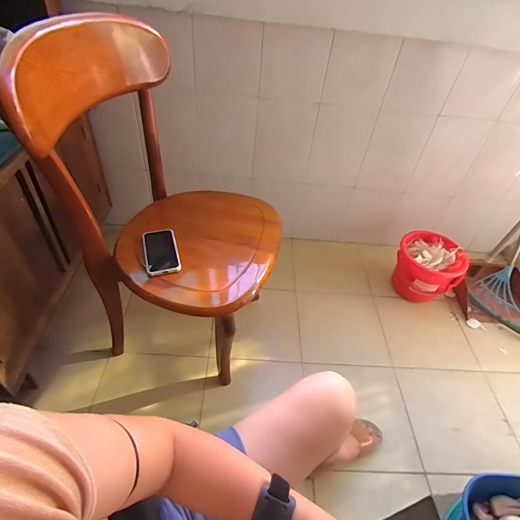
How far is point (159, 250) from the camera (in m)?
0.80
